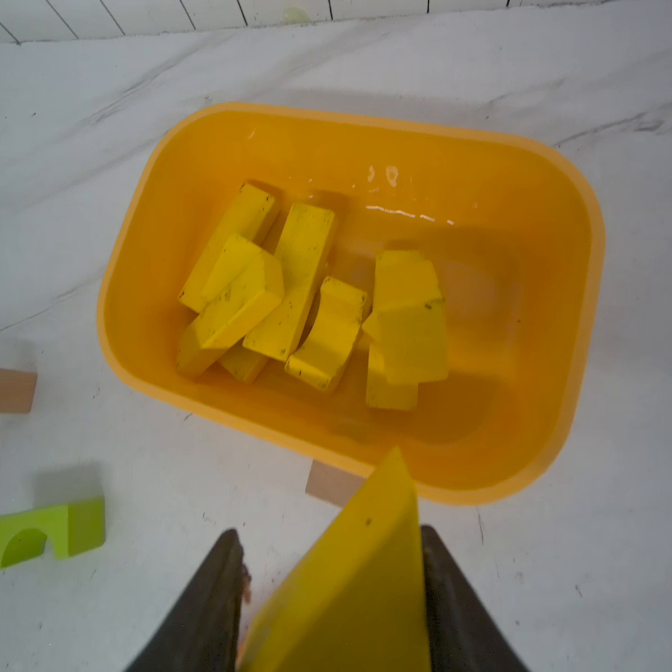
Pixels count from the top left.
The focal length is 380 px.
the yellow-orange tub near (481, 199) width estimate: 0.165 meters
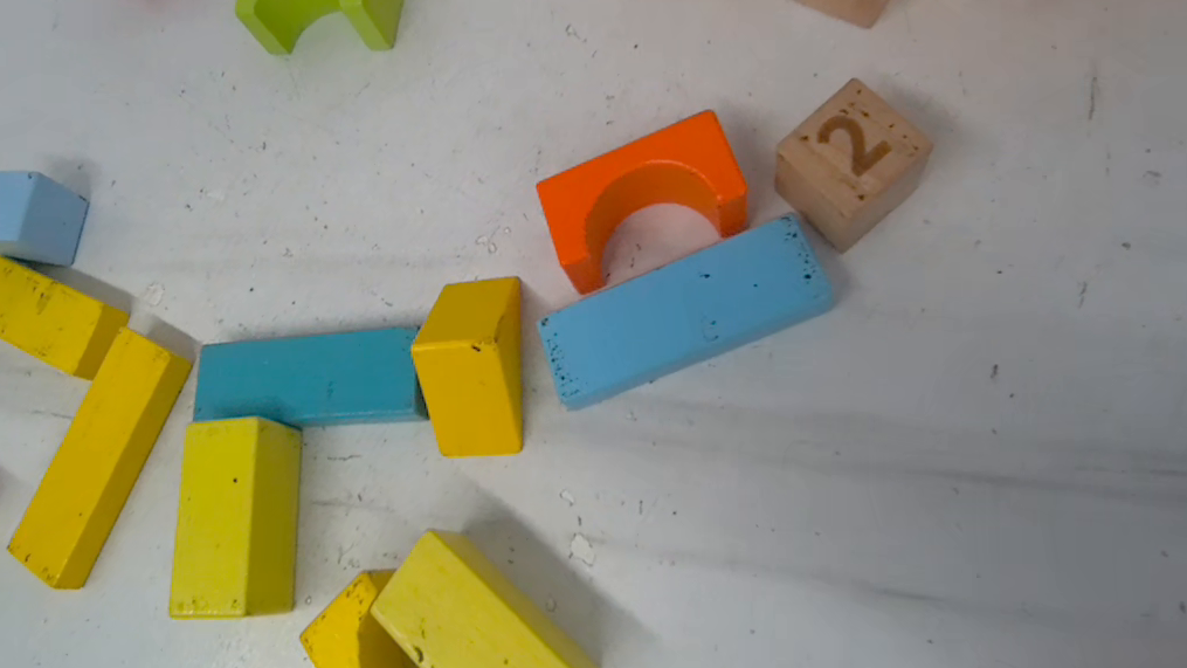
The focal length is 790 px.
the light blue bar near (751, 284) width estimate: 0.029 meters
